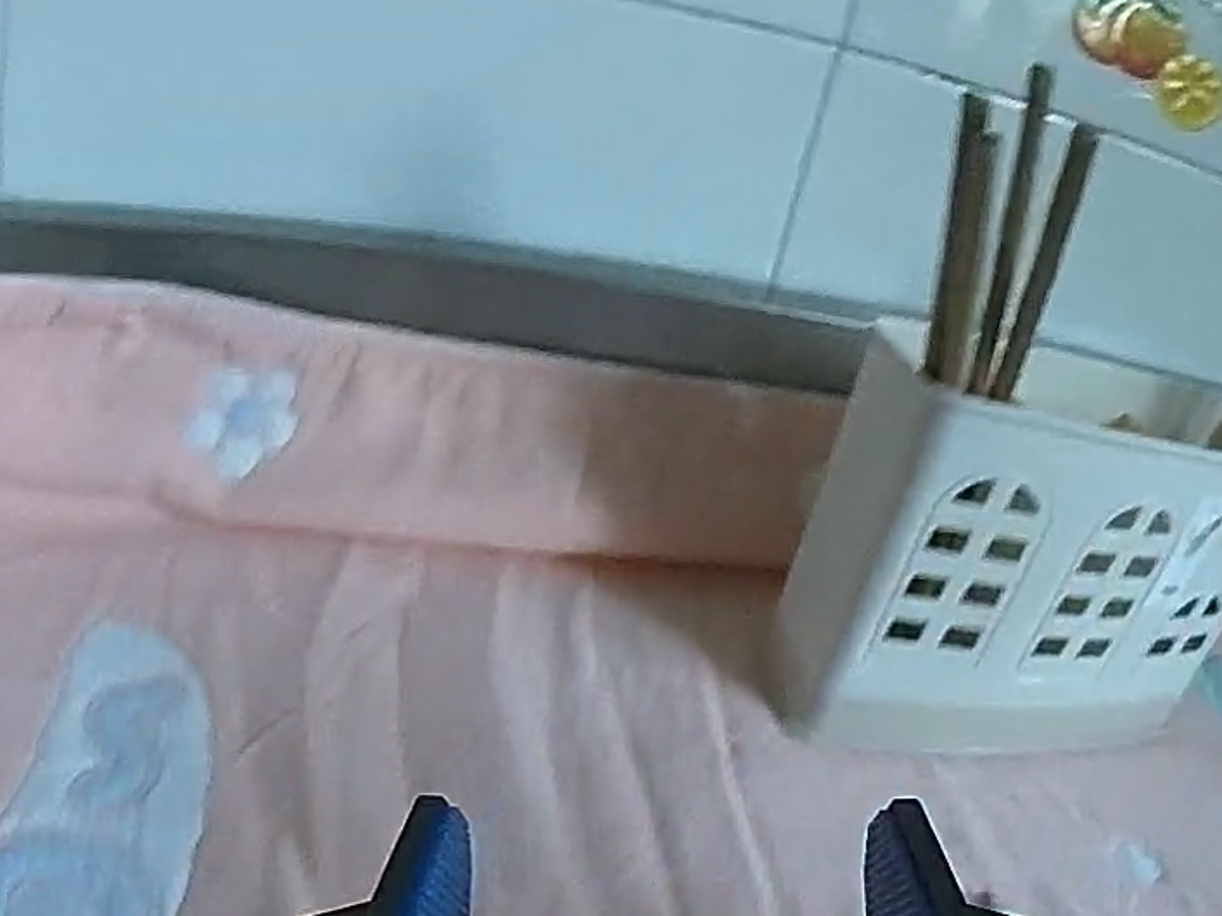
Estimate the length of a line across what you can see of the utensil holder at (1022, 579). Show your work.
True span: about 15.6 cm
Opposite edges: (981, 751), (1080, 357)
Span in the image = sqrt((1080 - 981)^2 + (751 - 357)^2) = 406 px
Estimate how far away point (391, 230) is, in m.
0.398
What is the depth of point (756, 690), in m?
0.397
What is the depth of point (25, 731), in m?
0.289
